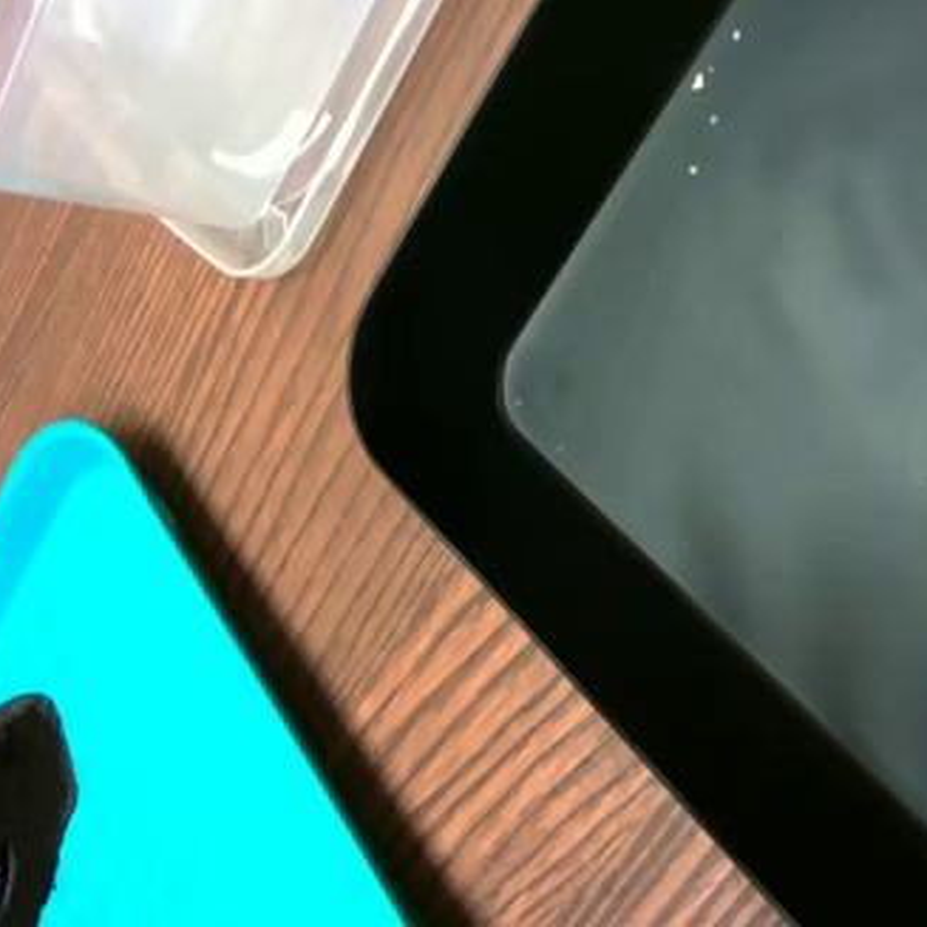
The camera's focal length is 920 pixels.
The gripper-frame vertical offset from the gripper line to the black tray at x=815, y=829 comes out to 0.06 m down.
In this image, the black tray at x=815, y=829 sits on the gripper's right.
The axial distance from the jaws to the black tray at x=815, y=829 is 0.04 m.
